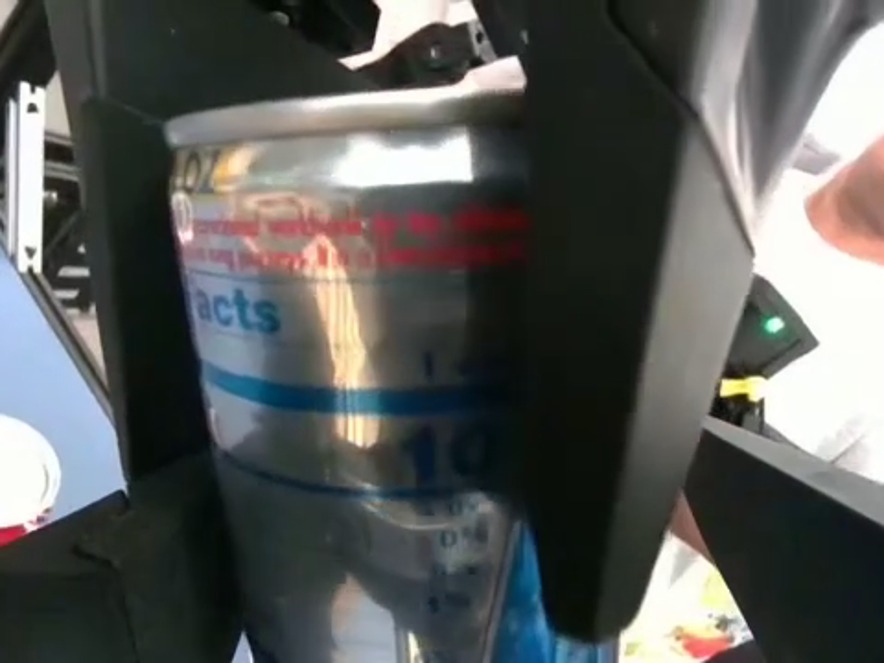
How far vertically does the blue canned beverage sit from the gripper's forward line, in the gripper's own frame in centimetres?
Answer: 4.7 up
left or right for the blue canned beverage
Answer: left
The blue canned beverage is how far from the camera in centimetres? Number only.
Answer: 5.4
